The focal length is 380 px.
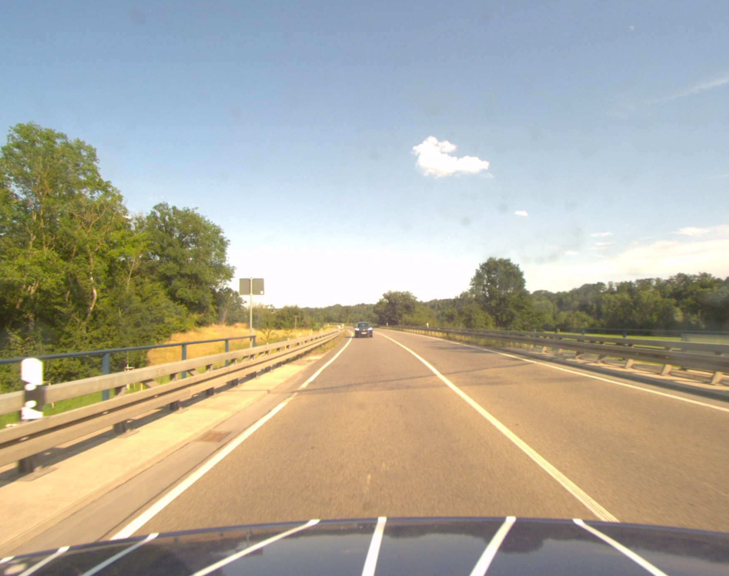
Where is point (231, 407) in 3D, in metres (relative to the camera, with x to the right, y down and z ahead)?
(-2.60, 2.35, 7.39)

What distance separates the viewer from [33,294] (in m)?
27.6

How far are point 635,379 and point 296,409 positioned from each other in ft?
25.5

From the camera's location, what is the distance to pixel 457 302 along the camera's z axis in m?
72.4

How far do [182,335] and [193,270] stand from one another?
1069cm

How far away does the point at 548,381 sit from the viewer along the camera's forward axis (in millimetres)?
9059

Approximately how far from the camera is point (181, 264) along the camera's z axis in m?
61.5

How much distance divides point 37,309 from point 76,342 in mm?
3621

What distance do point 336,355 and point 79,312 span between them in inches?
948

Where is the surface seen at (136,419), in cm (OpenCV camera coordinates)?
(-292, 169, 488)

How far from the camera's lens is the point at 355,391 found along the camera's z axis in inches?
361

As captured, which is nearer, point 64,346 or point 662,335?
point 662,335

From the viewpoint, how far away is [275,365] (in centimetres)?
1115

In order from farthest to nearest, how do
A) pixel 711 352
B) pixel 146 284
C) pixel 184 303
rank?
pixel 184 303 → pixel 146 284 → pixel 711 352

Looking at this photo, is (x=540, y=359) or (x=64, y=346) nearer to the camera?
(x=540, y=359)

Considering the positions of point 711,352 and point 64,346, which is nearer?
point 711,352

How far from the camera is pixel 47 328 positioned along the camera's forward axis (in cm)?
2744

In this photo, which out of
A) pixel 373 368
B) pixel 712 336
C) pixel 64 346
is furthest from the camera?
pixel 64 346

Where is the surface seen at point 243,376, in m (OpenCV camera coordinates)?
(-2.76, 2.05, 8.71)

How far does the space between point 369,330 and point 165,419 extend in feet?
107

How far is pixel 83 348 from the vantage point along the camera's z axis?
28.4 metres

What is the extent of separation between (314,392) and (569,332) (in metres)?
11.3

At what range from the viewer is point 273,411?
24.6 feet
